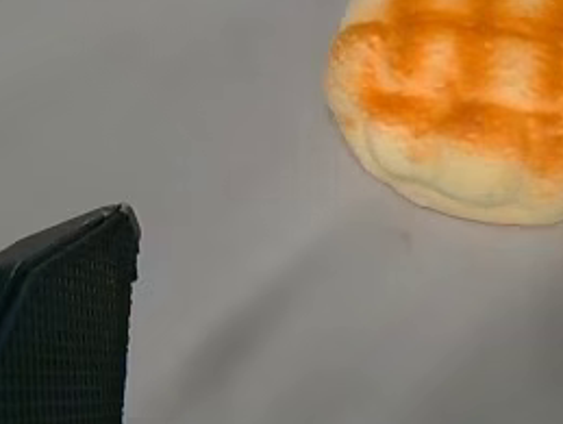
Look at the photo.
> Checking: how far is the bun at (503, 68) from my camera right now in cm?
19.9 cm
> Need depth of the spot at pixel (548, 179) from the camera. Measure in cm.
19.5 cm
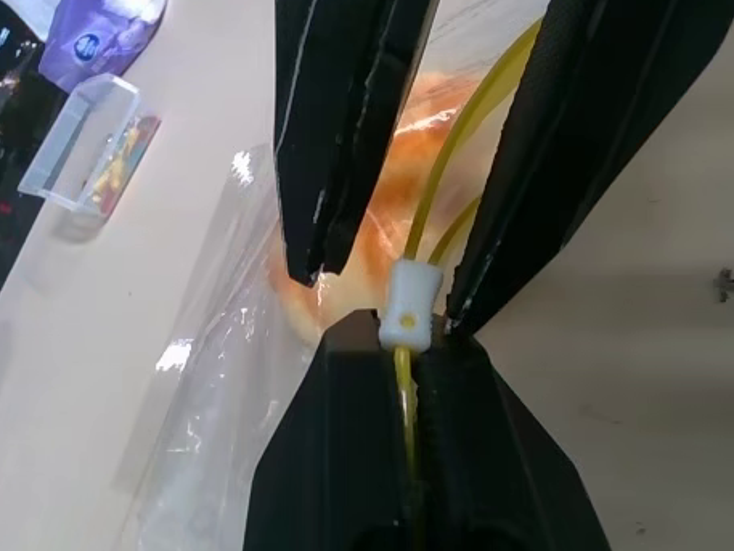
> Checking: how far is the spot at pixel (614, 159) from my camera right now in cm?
7.4 cm
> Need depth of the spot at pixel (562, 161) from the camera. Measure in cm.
7.3 cm
